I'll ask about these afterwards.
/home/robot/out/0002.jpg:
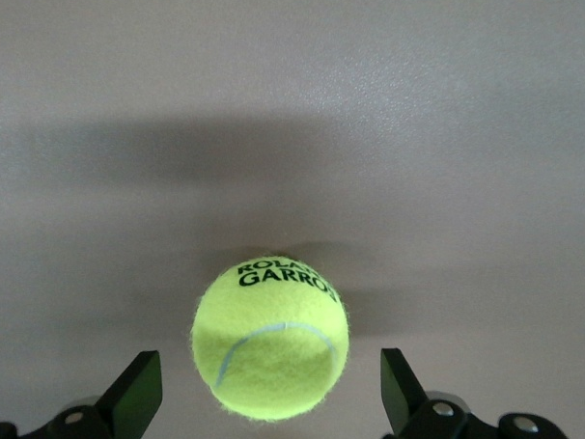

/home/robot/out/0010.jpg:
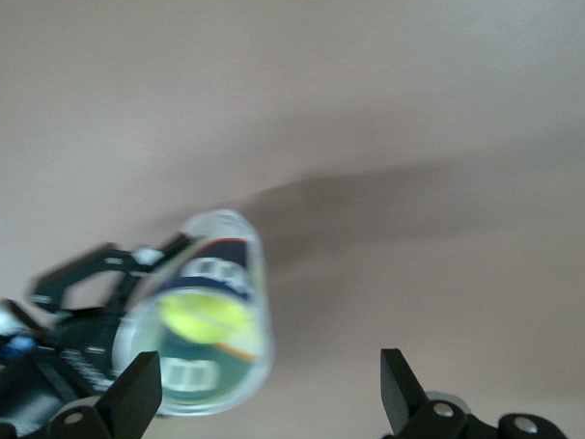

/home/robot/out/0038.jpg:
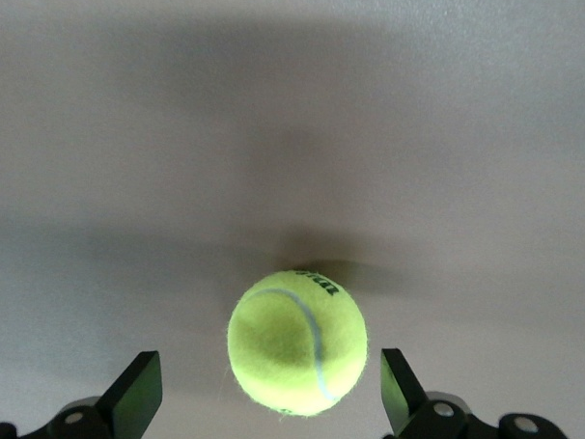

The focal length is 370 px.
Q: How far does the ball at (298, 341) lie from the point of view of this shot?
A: 155 mm.
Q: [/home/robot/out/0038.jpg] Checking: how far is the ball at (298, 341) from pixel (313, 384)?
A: 20 mm.
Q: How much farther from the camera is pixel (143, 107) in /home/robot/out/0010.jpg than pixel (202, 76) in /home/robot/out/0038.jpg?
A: 249 mm.
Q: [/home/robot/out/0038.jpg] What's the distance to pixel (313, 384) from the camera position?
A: 157 mm.
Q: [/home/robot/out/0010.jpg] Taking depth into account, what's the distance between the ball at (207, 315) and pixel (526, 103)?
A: 309 mm.
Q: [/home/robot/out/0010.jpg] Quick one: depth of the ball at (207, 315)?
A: 236 mm.
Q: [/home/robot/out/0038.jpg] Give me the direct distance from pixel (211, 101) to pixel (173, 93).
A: 18 mm.
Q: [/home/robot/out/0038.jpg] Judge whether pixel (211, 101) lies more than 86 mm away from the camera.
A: Yes.
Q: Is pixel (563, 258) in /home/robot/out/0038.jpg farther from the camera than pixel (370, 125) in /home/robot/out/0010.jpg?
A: No.
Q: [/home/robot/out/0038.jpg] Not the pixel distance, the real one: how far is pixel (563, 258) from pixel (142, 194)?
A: 213 mm.
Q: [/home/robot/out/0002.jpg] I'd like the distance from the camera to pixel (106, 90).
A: 171 mm.
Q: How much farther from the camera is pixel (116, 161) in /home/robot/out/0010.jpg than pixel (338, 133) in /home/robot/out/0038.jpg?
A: 279 mm.
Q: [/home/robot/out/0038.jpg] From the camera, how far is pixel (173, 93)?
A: 168 mm.
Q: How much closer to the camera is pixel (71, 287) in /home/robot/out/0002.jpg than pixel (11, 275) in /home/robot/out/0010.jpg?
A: 358 mm.
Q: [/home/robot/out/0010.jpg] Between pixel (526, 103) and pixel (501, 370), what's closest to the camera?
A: Pixel (526, 103).
